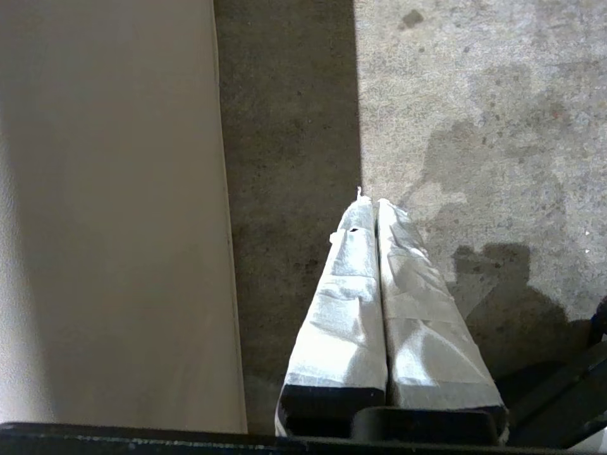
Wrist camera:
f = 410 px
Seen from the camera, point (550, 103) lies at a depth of 473 millimeters.
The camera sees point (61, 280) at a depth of 146 millimeters.
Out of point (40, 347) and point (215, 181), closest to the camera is point (40, 347).
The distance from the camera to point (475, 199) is 500 millimeters.
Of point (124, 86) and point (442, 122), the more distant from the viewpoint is point (442, 122).
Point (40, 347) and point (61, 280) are 23 millimeters apart.
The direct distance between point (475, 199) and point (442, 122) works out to 104 millimeters.
